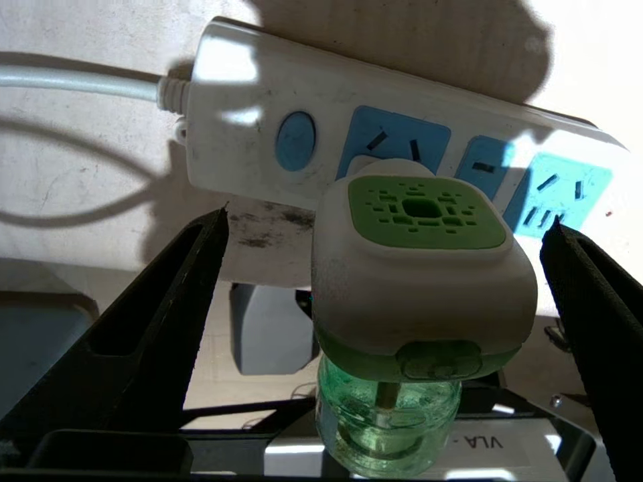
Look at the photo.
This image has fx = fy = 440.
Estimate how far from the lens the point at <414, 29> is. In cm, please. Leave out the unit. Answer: 15.6
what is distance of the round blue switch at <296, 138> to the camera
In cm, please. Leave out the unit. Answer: 14.8
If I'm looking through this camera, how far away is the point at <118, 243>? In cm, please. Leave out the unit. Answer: 20.5
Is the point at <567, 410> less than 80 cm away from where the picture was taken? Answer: Yes
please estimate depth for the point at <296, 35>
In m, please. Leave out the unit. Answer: 0.157
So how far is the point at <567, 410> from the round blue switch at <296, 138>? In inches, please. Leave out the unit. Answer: 16.5
